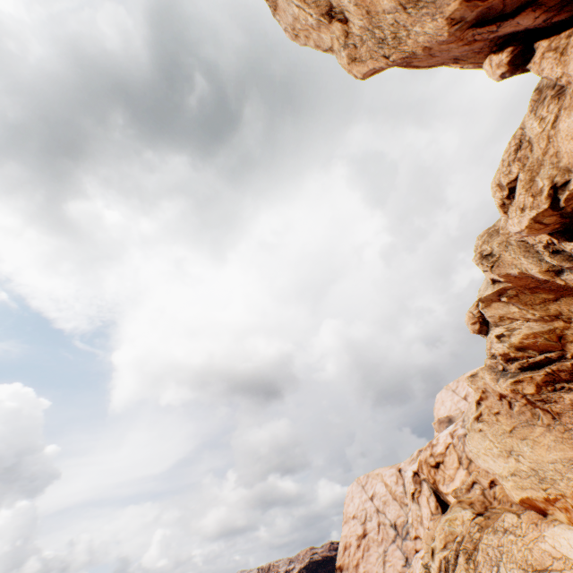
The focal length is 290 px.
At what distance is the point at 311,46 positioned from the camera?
19969 mm

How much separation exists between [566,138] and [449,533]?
161 feet

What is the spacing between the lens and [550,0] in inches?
389

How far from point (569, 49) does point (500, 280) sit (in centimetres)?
1665

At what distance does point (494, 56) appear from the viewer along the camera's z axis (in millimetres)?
14312

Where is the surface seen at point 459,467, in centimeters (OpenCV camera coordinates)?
(3144, 3291, 5200)

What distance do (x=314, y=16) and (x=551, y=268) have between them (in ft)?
68.3

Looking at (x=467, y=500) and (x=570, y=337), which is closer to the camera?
(x=570, y=337)

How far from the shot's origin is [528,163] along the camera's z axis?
13953 millimetres

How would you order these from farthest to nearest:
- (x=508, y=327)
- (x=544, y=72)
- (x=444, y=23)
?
(x=508, y=327)
(x=544, y=72)
(x=444, y=23)

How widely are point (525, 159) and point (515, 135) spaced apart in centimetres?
238

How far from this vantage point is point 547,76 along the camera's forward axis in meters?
11.9

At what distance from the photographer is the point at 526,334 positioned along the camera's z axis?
25969 millimetres

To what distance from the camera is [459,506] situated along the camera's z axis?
42.3m

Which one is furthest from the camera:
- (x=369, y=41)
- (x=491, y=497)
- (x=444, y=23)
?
(x=491, y=497)

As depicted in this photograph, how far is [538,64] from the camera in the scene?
12258mm

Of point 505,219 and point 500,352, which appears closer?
point 505,219

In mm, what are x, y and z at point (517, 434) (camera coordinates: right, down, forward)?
(27188, 17407, 33656)

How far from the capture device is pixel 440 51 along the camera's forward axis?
1368 cm

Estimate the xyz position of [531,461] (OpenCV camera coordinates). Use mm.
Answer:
(27216, 19455, 31844)

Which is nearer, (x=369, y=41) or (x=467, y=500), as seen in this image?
(x=369, y=41)

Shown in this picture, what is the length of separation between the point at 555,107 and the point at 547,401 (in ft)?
89.9

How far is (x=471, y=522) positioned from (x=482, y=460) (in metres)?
8.05
